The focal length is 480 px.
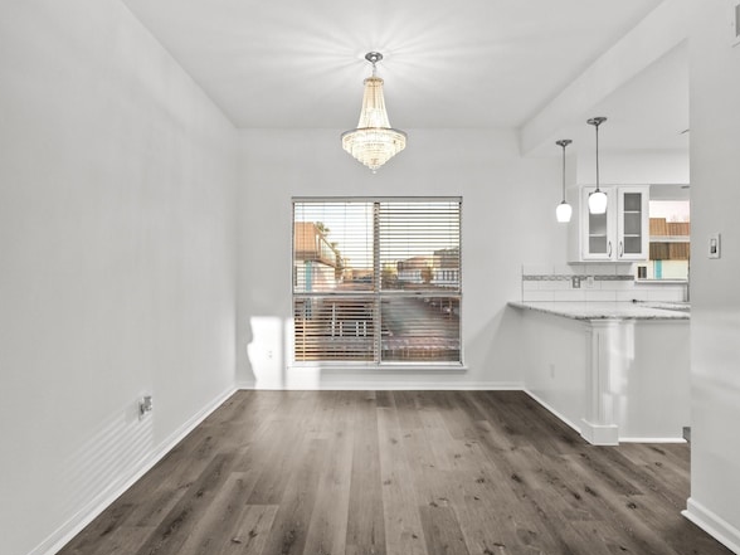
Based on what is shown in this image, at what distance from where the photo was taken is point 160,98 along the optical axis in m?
3.33

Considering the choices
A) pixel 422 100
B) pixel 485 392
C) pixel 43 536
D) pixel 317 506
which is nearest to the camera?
pixel 43 536

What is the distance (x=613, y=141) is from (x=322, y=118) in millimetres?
2904

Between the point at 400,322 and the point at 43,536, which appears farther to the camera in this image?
the point at 400,322

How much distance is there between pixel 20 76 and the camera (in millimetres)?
1968

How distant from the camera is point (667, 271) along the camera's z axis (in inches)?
215

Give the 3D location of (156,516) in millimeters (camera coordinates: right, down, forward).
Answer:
(-1114, 1247, 2492)

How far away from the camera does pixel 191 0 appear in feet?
9.00

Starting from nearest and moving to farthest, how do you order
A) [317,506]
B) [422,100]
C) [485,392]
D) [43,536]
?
[43,536] → [317,506] → [422,100] → [485,392]

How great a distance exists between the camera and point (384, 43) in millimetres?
3252

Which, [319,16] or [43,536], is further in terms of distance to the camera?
[319,16]

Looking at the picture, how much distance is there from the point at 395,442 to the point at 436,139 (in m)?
3.26

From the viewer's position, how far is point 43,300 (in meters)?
2.12

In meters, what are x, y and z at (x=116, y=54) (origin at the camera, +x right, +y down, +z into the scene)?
(-1.47, -1.29, 2.73)

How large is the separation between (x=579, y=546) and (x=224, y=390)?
3560 mm

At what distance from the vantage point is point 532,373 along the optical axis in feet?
16.3

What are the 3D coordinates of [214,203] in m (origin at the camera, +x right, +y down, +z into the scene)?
(-1.48, -0.71, 4.50)

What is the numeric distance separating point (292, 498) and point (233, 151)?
3692mm

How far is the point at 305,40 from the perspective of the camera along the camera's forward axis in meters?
3.21

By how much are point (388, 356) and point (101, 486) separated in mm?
3252

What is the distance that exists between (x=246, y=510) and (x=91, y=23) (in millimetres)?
2711

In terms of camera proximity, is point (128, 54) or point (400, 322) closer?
point (128, 54)

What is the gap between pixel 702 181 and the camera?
2451 mm
